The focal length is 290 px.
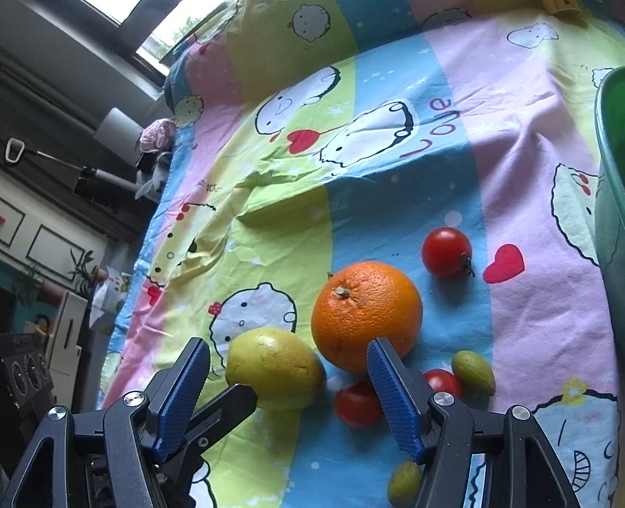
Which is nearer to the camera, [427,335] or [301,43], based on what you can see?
[427,335]

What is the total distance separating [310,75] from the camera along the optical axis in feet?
1.38

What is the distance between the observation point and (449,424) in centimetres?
6.3

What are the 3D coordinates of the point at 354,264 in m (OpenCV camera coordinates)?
(0.023, 0.006, 0.158)

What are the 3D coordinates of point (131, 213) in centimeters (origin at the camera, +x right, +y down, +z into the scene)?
(-90.5, -21.8, 123.5)

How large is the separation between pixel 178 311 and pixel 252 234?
14.8 cm

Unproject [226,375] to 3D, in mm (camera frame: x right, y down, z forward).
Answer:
(-53, 76, 163)

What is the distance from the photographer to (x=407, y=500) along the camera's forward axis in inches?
3.95

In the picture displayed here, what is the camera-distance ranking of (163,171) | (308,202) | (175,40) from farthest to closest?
(175,40)
(163,171)
(308,202)

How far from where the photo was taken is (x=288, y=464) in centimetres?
15.7

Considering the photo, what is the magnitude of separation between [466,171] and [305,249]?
0.14m

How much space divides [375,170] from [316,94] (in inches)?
9.19

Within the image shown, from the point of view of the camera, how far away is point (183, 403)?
79mm

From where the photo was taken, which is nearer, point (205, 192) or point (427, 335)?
point (427, 335)

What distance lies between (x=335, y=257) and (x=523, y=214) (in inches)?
5.62

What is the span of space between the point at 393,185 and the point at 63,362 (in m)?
2.22

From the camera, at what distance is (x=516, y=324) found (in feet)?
0.40

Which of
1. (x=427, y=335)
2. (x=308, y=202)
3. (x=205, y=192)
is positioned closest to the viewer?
(x=427, y=335)

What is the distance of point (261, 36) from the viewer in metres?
0.43

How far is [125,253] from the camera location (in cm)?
178.8

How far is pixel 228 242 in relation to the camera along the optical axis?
10.65 inches

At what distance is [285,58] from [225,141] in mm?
197
